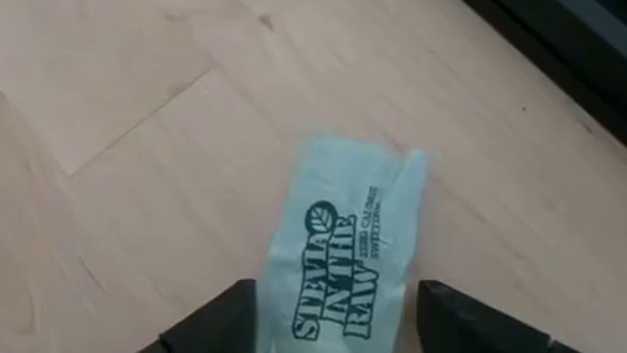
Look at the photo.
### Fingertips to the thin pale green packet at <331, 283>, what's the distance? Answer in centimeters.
0.9 cm.

